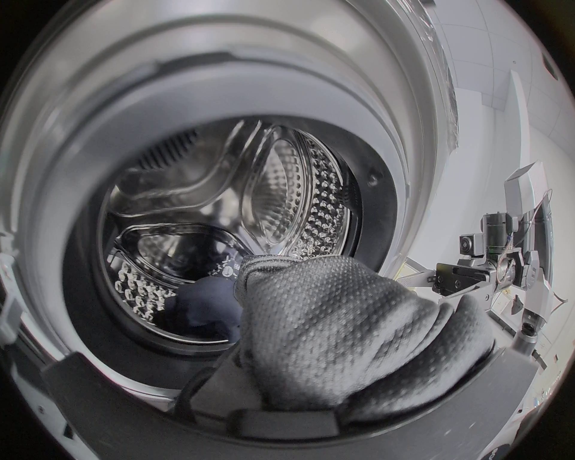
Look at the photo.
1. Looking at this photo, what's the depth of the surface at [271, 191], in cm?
39.5
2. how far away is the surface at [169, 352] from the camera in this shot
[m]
0.128
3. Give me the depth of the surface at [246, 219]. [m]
0.373
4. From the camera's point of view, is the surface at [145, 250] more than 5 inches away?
Yes.
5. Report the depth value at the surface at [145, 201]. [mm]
245
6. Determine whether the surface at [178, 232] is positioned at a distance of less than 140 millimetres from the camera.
No.
